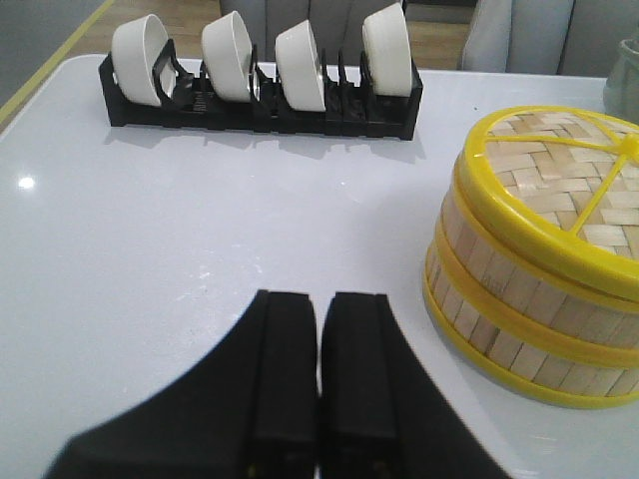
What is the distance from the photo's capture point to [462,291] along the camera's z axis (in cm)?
38.6

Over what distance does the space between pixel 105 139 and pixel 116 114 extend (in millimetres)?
38

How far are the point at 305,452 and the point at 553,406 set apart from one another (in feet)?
1.239

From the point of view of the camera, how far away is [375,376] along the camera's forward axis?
0.086m

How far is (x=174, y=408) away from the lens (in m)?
0.073

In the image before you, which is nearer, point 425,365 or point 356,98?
point 425,365

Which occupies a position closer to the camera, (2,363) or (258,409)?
(258,409)

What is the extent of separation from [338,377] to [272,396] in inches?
0.49

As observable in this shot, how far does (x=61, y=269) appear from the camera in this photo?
1.479ft

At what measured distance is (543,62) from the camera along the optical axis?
3.240 ft

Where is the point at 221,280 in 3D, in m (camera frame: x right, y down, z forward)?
(-0.092, 0.059, 0.453)

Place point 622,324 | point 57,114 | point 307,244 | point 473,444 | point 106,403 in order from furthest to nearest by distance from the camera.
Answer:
point 57,114 > point 307,244 > point 106,403 > point 622,324 > point 473,444

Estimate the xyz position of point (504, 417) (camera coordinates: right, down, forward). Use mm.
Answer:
(139, 151, 373)

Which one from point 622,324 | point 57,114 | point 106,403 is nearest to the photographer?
point 622,324

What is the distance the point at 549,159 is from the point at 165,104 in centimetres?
47.1

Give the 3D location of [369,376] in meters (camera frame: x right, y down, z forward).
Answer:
(0.009, 0.028, 0.086)

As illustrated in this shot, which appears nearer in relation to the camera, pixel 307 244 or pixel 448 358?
pixel 448 358

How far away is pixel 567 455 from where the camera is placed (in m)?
0.354

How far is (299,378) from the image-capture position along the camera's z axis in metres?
0.085

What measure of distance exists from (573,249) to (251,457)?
28.4cm

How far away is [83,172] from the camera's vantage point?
565 millimetres

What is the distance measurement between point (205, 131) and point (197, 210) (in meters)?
0.164

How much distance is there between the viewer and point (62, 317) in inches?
16.24
